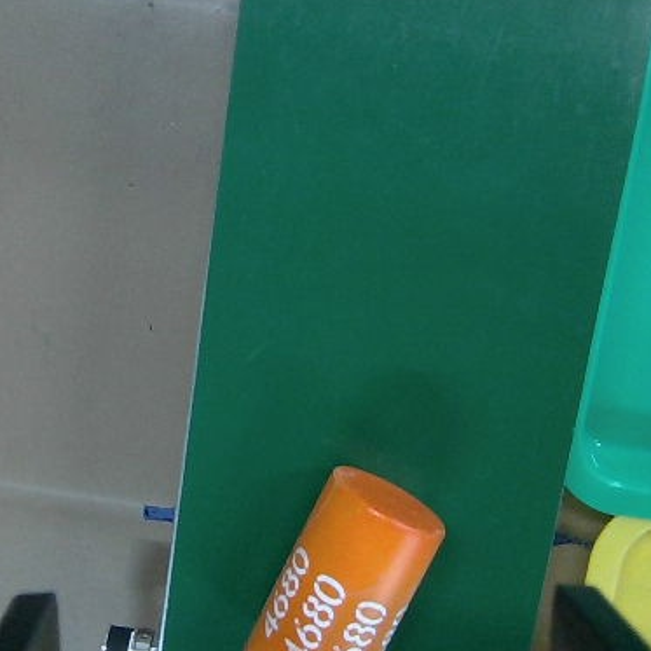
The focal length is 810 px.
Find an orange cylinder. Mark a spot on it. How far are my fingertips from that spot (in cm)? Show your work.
Where the fingertips would meet: pixel (302, 613), depth ≈ 16.0 cm
Orange cylinder: pixel (363, 552), depth ≈ 28.1 cm
Forward = object depth − fingertip depth = 28.1 − 16.0 = 12.1 cm
Right of the fingertips ≈ 3.0 cm
Down from the fingertips ≈ 2.4 cm
Straight-line distance = √(forward² + right² + down²) = √(12.1² + 3.0² + 2.4²) = 12.7 cm
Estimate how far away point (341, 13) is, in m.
0.288
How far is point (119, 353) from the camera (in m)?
0.386
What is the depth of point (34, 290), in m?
0.383
